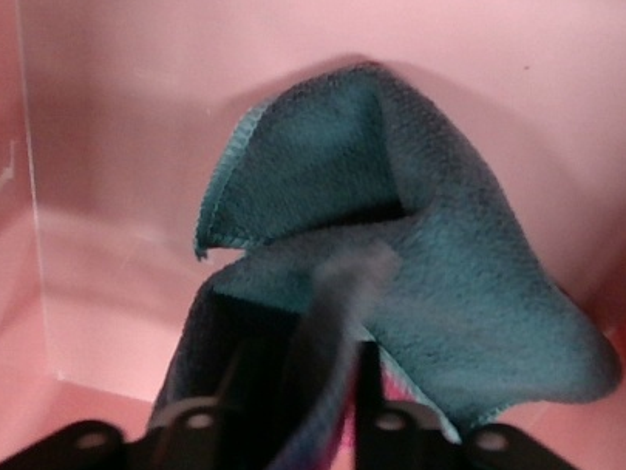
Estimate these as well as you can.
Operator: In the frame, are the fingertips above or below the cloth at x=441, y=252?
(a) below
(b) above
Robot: (a) below
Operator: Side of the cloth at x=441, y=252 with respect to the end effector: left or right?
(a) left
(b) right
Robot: (b) right
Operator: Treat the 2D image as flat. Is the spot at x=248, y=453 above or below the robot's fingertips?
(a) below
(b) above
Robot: (a) below
